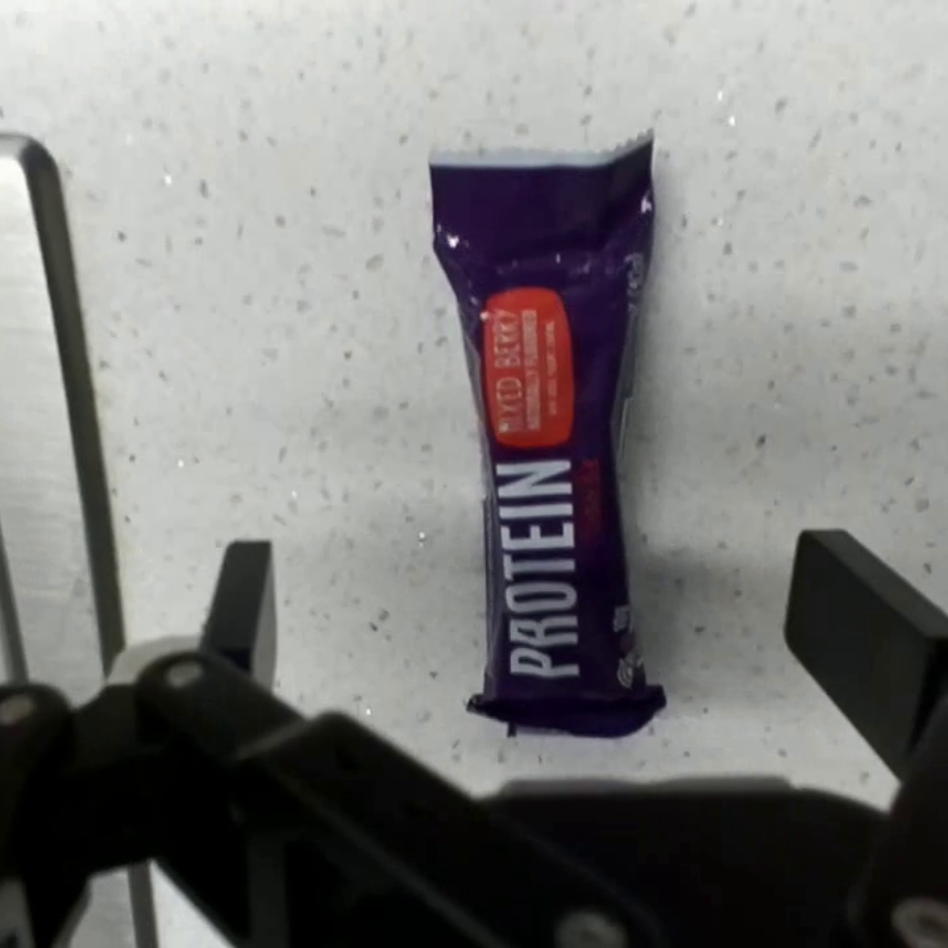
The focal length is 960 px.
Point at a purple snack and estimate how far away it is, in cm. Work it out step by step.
Position in the image: (557, 453)
Opposite edges: (541, 155), (567, 732)
Span in pixels = √((567 - 541)² + (732 - 155)²) = 578 px
Physical span ≈ 14.0 cm
Distance = focal length × physical span / span in pixels = 960 × 14.0 / 578 = 23.3 cm
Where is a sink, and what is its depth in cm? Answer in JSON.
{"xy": [7, 331], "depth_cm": 24.5}
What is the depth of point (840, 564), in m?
0.143
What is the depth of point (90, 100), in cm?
22.7
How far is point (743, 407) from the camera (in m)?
0.230
